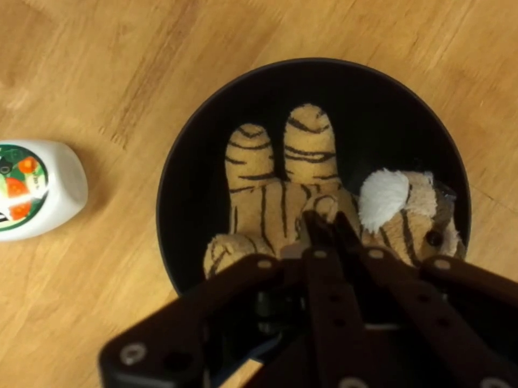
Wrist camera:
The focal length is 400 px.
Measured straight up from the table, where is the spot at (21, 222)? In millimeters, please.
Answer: 39 mm.
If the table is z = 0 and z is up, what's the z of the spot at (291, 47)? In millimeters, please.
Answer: 0 mm.
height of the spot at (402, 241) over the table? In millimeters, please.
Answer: 120 mm.
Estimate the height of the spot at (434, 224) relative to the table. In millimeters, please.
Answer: 117 mm.
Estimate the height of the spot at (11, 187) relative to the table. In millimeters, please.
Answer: 43 mm.
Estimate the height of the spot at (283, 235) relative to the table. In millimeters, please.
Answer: 102 mm.
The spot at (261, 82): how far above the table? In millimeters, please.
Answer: 64 mm.
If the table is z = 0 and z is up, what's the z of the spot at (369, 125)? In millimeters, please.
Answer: 47 mm.
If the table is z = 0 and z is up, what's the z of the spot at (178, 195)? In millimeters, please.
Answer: 58 mm.
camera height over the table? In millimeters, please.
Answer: 277 mm.
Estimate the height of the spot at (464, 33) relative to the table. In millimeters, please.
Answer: 0 mm.
